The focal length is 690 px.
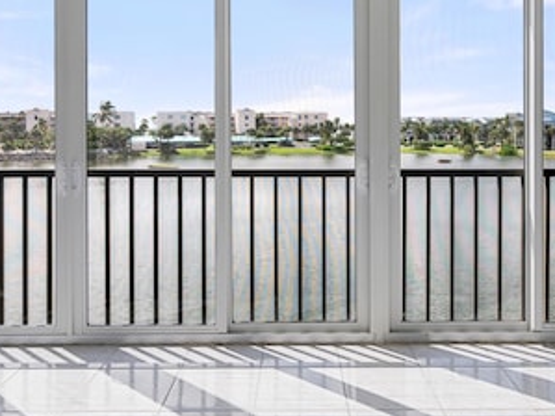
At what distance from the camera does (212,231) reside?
421 cm

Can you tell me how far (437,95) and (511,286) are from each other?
123 cm

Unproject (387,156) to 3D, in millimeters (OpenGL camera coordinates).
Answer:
(633, 297, -3936)

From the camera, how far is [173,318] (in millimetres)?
4172

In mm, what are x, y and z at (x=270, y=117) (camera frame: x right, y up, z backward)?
(-41, 532, -4021)

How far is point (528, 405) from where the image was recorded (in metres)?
3.05

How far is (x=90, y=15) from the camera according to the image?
12.9 ft

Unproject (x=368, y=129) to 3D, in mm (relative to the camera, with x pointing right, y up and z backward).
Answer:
(528, 459, -3941)

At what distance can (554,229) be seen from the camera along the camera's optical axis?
13.5 ft

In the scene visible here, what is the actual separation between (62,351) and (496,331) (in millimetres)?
2458

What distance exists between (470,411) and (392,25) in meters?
2.11

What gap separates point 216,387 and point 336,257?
1211mm

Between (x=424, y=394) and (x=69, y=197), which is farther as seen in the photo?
(x=69, y=197)

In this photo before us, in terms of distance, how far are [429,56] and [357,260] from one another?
49.6 inches

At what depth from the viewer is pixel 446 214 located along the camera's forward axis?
4.19 metres

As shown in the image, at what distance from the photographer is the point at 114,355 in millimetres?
3842

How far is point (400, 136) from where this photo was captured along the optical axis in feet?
13.0

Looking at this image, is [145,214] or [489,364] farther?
[145,214]

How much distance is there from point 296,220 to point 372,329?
0.81 m

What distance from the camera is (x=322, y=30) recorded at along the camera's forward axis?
12.9 ft
